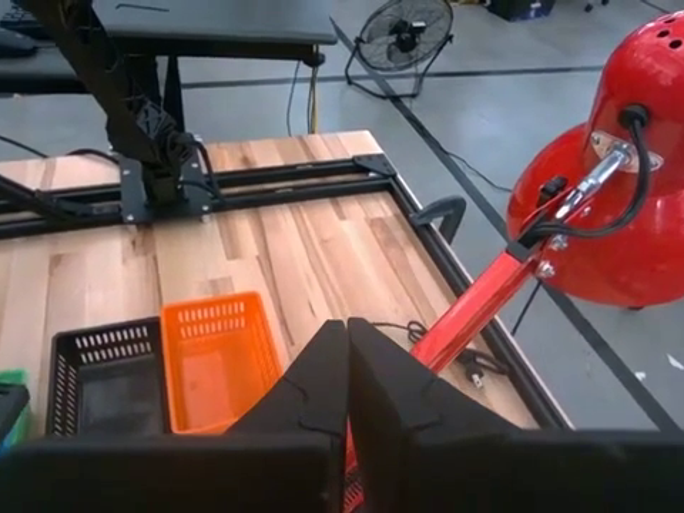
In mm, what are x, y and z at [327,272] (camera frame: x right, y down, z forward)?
(-23, 23, 646)

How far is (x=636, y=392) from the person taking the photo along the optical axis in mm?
1642

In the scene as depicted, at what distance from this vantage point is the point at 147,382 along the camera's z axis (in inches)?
19.32

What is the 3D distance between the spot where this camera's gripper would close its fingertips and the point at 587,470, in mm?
75

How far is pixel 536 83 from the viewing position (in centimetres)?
332.4

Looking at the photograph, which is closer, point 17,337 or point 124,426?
point 124,426

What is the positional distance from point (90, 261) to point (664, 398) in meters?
1.830

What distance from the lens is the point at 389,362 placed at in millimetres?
81

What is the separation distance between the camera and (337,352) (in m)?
0.084

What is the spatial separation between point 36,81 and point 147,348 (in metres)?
0.615

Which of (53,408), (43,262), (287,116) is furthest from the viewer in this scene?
(287,116)

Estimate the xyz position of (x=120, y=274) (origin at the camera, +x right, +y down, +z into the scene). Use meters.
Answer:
(-0.294, 0.024, 0.586)

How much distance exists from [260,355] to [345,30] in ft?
11.009

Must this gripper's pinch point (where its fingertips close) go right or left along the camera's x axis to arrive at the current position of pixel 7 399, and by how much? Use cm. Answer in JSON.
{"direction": "left", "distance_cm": 27.6}

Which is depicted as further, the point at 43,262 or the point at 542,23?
the point at 542,23

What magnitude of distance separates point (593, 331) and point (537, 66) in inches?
96.98

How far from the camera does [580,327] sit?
5.928 ft

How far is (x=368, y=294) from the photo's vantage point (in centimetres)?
63.1

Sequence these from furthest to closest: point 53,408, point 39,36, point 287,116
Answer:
point 287,116 → point 39,36 → point 53,408

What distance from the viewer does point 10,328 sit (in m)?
0.506

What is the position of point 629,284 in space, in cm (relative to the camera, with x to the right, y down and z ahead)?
(15.1, 1.5, 25.6)

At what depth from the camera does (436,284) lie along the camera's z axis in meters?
0.662

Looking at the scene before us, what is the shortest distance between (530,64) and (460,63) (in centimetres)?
55.6

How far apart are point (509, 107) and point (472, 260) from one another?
150.1cm

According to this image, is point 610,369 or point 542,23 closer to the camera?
point 610,369

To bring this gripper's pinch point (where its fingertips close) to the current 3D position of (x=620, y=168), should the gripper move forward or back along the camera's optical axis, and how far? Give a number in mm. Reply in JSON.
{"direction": "forward", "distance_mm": 117}

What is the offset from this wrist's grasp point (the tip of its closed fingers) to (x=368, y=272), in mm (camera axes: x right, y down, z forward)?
(34, 4, 549)
